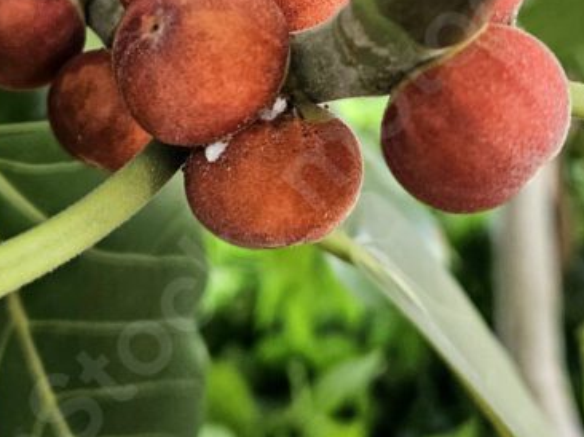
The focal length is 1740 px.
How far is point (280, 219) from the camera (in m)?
0.167
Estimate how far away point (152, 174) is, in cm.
16.9
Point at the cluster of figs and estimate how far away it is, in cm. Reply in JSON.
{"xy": [198, 19], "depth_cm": 15.8}
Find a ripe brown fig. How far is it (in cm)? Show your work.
Pixel: (477, 122)
Opposite edges: (402, 185), (554, 58)
Size in pixels = √((554 - 402)² + (185 - 58)²) = 198 px
Actual size ≈ 1.8 cm
Distance from the camera = focal length · actual size / size in pixels = 1740 · 1.8 / 198 = 15.8 cm
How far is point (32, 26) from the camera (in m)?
0.199
